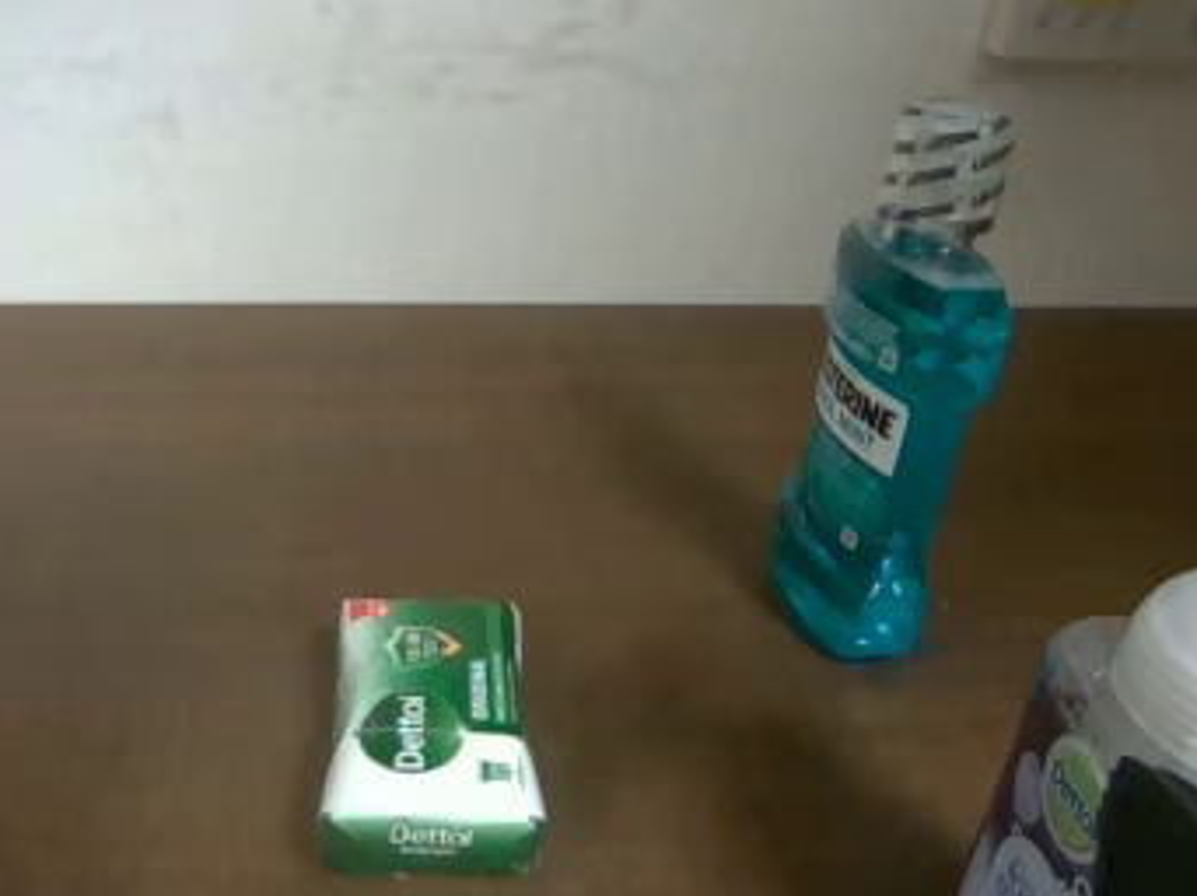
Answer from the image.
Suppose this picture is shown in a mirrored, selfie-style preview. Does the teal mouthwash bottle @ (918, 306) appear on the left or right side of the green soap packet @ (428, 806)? Left.
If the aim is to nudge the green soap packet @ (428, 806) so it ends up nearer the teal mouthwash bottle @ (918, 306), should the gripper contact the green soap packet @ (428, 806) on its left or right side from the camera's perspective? Left.
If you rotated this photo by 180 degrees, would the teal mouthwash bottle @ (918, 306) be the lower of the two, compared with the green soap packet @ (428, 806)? Yes.
